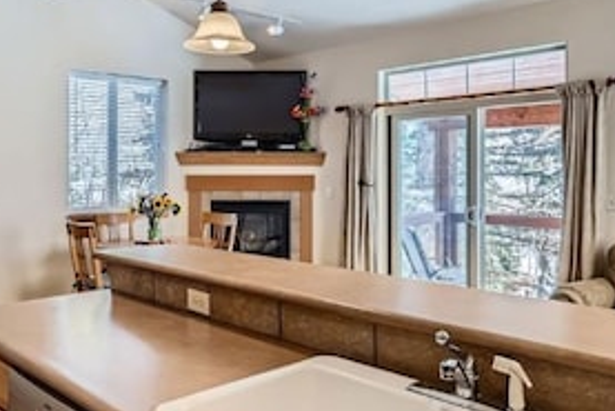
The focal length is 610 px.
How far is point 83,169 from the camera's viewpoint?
5.53 meters

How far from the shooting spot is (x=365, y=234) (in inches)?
243

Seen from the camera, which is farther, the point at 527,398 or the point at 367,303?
the point at 367,303

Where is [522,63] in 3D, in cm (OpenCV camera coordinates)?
(178, -121, 528)

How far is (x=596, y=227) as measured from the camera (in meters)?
4.78

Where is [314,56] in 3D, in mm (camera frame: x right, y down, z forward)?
(45, -1632, 6634)

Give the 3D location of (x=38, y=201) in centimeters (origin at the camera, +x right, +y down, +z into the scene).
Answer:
(-236, -4, 514)

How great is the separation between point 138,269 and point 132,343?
0.61 m

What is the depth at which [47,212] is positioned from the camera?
205 inches

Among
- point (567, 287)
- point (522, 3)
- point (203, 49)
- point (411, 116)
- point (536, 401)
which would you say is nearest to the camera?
point (536, 401)

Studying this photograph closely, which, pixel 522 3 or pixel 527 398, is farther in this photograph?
pixel 522 3

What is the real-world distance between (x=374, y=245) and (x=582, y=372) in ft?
16.1

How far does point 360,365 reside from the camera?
5.16ft

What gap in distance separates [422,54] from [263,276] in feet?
14.2

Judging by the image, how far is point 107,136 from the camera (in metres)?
5.73

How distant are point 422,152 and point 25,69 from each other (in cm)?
372

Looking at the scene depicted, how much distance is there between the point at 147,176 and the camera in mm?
6119

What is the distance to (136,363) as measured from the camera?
5.19 feet

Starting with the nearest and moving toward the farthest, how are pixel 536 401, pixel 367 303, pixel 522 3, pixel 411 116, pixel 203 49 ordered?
pixel 536 401 < pixel 367 303 < pixel 203 49 < pixel 522 3 < pixel 411 116

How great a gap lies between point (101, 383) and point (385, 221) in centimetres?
500

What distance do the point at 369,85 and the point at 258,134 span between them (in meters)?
1.26

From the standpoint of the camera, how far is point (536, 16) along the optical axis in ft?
16.6

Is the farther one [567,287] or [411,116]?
[411,116]
